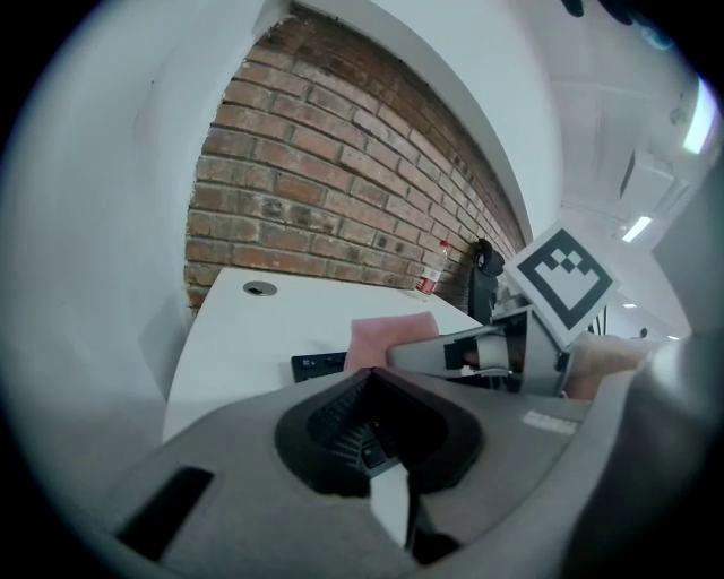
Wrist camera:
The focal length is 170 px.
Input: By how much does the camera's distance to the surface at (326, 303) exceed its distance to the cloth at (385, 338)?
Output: 18.3 cm
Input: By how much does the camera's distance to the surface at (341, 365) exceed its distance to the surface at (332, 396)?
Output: 10.1 cm
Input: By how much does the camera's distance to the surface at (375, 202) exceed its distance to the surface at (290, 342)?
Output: 23.9 cm
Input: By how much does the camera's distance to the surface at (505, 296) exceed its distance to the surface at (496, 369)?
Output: 2.7 cm
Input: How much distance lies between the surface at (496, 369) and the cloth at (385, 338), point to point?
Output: 10.3 cm
